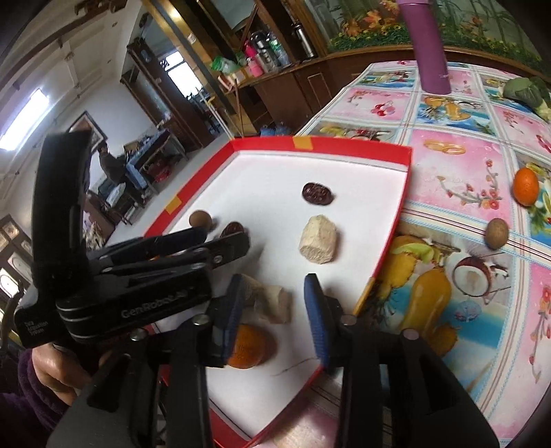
**If you measured straight from the surface at <418, 174> to the surface at <418, 118> with a ruler, what would you get? Reply in plain English.**
Approximately 129 mm.

**Of the surface at <176, 146> and the surface at <195, 351>, which is a longer way from the camera? Reply in plain English.**
It's the surface at <176, 146>.

**Check: the surface at <418, 174> nearer than 69 mm to camera? Write 1 for yes and 0 for no.**
0

**How much distance lies between the surface at <176, 146> and the surface at <117, 109>, point to point? Reply in plain English.**
2035 mm or so.

**Give me the range from the camera to the surface at <188, 192>. Reply in plain English.**
Roughly 286 mm from the viewpoint.

**The surface at <117, 109> or the surface at <312, 97>, farther from camera? Reply in plain English.**
The surface at <117, 109> is further away.

